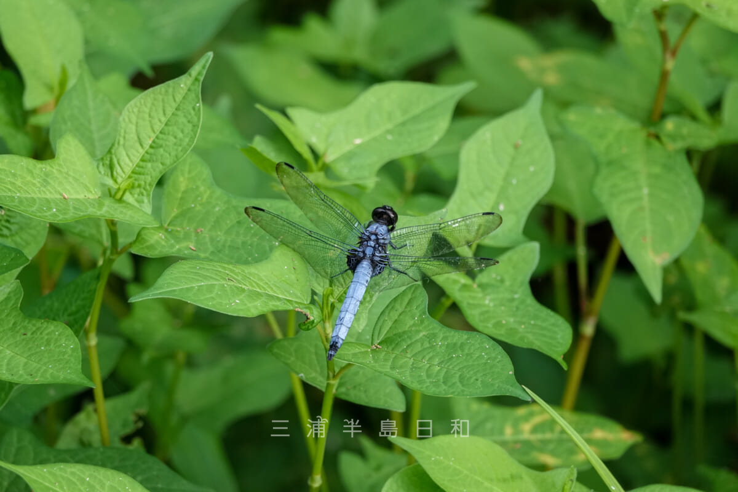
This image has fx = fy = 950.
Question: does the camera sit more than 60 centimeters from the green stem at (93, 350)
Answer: nope

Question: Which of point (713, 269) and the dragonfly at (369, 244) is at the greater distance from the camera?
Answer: Looks like point (713, 269).

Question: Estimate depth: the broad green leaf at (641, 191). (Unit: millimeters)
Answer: I'd estimate 303 millimeters.

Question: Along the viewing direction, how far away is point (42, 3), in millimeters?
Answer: Estimated at 298 millimeters.

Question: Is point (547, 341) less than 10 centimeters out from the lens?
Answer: nope

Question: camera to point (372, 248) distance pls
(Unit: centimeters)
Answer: Close to 28.3 centimeters.

